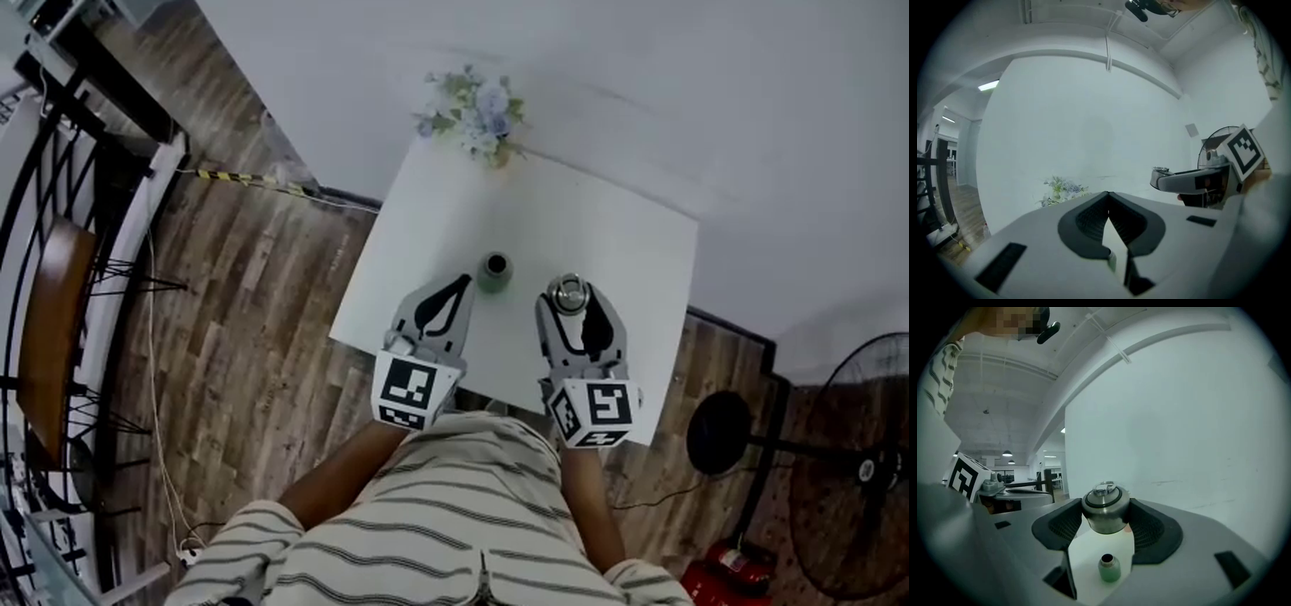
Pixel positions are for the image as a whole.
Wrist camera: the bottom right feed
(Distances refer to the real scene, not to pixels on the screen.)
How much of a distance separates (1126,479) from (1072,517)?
50.2 centimetres

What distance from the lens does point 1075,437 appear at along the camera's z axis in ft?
3.058

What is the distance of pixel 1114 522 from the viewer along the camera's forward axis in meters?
0.074

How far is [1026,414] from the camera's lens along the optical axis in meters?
2.714

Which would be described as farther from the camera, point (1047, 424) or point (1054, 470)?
point (1054, 470)

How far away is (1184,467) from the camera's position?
33.5 cm

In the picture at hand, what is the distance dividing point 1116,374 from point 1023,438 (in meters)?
5.913

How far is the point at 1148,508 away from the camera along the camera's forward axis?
0.062 metres

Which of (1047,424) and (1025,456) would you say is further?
(1025,456)

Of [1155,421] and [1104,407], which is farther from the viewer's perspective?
[1104,407]

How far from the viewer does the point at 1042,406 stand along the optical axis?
7.573 ft

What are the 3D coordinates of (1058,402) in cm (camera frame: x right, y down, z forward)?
(-77.7, -92.0, 125.4)

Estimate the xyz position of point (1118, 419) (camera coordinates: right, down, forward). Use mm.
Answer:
(98, -260, 580)

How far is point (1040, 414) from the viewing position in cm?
233.6

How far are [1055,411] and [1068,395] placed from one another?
1.489 feet

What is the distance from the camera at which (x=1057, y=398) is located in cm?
133.2

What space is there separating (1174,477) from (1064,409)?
1552mm

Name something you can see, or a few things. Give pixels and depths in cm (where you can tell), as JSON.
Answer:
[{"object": "bottle", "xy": [1108, 567]}, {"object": "lid", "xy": [1105, 509], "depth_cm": 7.5}]
